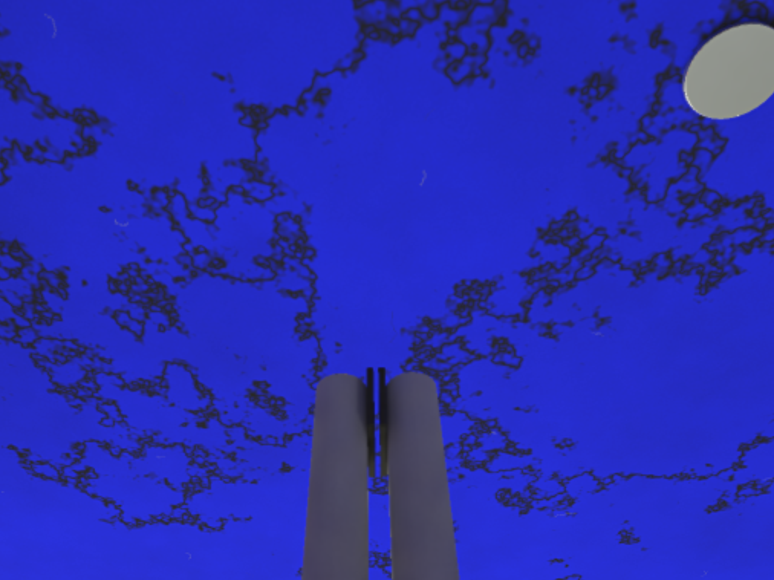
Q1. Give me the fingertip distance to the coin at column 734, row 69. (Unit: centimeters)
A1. Roughly 12.1 centimeters.

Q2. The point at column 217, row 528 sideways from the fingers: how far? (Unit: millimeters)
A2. It's 72 millimeters to the left.

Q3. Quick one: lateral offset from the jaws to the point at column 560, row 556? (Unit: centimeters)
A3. Estimate: 9.0 centimeters to the right.

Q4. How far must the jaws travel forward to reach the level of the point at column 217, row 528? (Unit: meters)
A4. 0.071 meters along the approach axis.

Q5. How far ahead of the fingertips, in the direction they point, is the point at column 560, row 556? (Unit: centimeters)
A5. I'd say 6.6 centimeters.

